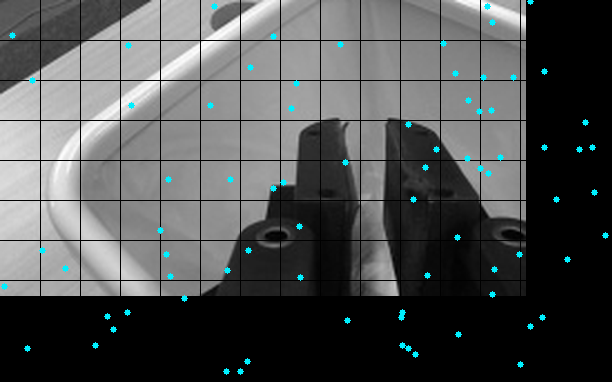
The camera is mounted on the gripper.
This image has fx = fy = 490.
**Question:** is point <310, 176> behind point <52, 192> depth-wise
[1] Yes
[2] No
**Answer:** 2

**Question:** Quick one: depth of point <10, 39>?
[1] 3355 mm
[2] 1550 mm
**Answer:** 2

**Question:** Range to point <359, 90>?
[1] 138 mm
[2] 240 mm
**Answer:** 2

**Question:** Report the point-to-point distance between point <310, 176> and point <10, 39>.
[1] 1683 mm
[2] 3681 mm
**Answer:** 1

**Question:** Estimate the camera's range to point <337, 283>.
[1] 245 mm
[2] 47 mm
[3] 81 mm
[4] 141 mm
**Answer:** 3

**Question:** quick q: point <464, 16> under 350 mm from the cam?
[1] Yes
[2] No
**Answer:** 1

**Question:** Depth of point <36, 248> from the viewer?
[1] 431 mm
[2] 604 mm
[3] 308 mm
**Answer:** 3

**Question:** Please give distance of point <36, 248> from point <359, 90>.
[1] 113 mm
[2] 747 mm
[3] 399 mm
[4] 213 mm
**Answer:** 4

